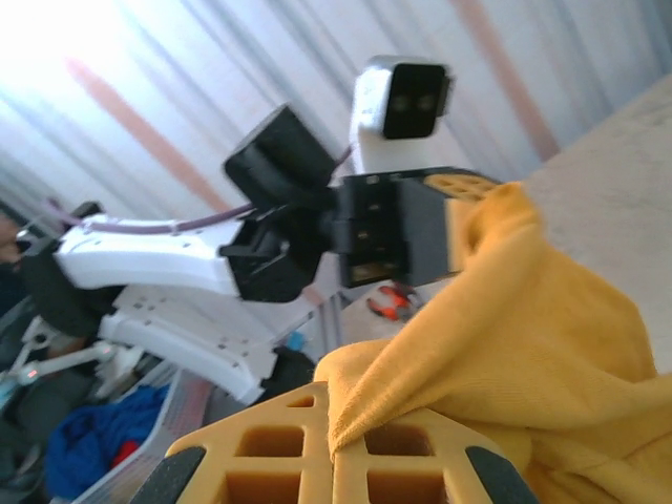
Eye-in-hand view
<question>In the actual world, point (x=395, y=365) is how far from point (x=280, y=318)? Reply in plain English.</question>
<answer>The real-world distance between point (x=395, y=365) and point (x=280, y=318) is approximately 32.2 in.</answer>
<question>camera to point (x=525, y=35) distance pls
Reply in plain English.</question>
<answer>Point (x=525, y=35) sits 25.9 in from the camera.</answer>
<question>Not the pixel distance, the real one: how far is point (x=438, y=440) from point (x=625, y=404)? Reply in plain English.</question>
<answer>The straight-line distance between point (x=438, y=440) and point (x=625, y=404) is 2.6 in.</answer>
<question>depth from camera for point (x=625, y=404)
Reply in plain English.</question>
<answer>The distance from the camera to point (x=625, y=404) is 3.9 in.</answer>
